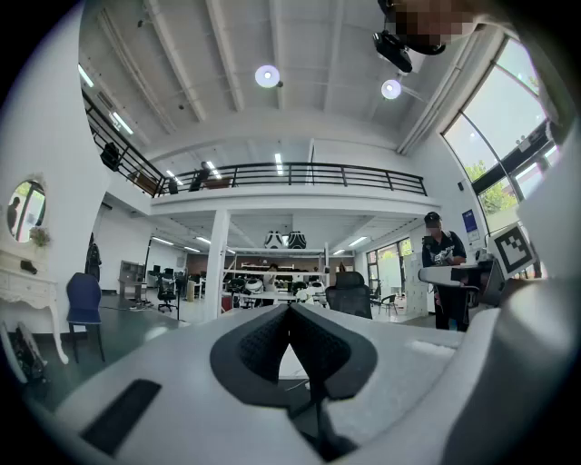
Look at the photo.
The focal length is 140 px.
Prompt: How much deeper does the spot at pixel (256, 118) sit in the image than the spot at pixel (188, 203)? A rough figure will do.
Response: Approximately 1.0m.

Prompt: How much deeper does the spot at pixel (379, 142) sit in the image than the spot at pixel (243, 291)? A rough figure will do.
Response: Approximately 1.1m.

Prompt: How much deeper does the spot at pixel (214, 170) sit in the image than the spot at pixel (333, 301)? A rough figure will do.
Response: Approximately 2.0m.

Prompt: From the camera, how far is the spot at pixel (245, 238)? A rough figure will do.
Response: Approximately 5.2m.

